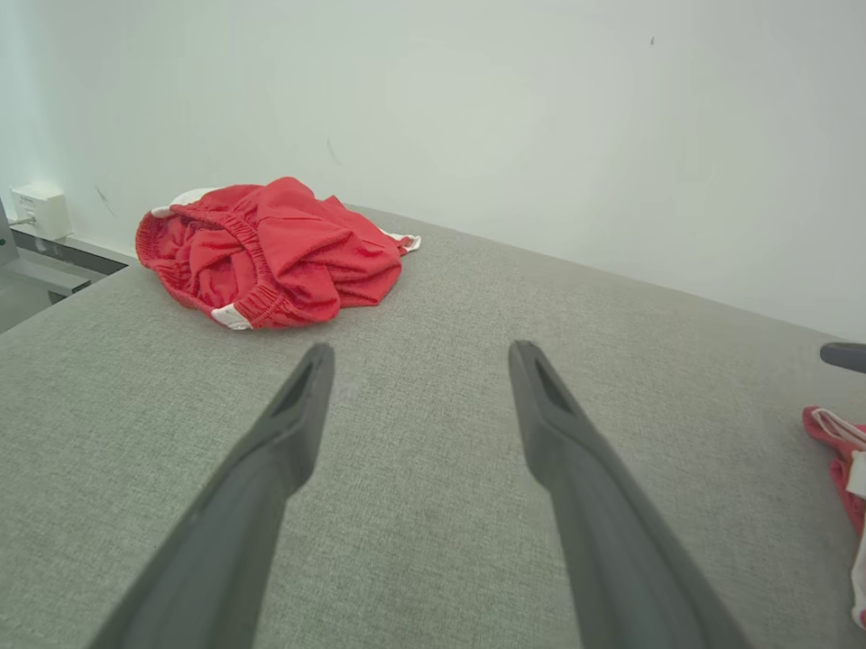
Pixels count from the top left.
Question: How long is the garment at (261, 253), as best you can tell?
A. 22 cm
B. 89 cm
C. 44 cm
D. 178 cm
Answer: A. 22 cm

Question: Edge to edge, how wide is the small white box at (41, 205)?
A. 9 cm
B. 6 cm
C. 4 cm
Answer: A. 9 cm

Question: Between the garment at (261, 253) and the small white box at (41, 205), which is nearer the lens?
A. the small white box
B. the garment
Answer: B. the garment

